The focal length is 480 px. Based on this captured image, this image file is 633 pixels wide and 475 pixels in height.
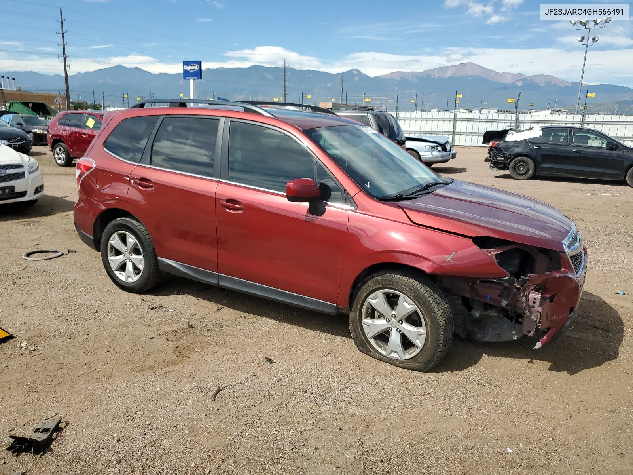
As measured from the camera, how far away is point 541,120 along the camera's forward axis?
3022cm

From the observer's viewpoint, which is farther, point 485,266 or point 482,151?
point 482,151

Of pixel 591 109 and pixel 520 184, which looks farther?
pixel 591 109

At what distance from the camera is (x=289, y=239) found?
381cm

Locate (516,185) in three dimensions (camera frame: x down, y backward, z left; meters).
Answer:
(-1.50, -13.84, -5.77)

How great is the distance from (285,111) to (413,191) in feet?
5.10

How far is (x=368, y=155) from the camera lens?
4.18m

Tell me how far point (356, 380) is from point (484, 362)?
1052mm

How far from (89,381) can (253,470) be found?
1526 millimetres

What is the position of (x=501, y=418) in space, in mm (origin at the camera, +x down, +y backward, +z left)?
(1153, -3059, -1176)

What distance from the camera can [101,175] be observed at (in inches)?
195

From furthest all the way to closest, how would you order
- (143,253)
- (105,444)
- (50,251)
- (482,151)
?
(482,151), (50,251), (143,253), (105,444)

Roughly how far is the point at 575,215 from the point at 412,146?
26.0 ft

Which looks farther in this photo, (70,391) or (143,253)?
(143,253)

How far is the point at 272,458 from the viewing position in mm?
2676

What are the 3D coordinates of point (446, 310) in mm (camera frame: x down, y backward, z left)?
(508, -3346, -901)

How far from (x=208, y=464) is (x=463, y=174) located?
50.8ft

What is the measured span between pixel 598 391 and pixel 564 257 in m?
0.96

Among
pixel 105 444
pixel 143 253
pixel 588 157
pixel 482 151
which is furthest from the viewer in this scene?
pixel 482 151

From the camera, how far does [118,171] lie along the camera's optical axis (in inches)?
190

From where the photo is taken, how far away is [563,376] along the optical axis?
356cm

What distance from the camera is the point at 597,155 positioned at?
45.5 ft

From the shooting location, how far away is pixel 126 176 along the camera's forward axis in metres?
4.75
